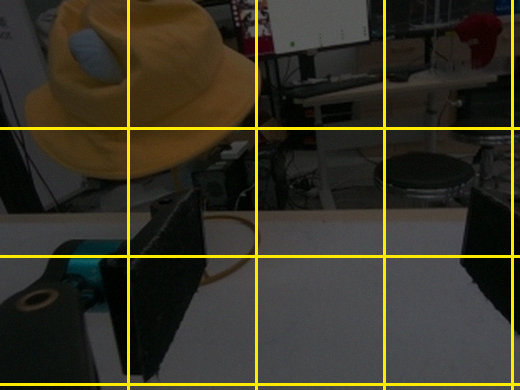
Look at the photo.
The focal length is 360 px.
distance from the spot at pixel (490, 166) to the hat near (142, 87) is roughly 1634mm
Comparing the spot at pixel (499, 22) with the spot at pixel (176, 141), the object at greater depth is the spot at pixel (499, 22).
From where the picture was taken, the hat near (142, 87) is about 281mm away.
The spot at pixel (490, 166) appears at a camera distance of 1493mm.
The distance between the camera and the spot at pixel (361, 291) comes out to 316mm.
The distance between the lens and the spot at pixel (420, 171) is 1137mm.
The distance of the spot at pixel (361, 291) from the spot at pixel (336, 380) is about 94mm.
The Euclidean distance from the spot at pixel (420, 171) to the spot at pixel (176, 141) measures 1021mm.
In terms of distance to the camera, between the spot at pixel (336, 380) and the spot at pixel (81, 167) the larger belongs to the spot at pixel (81, 167).
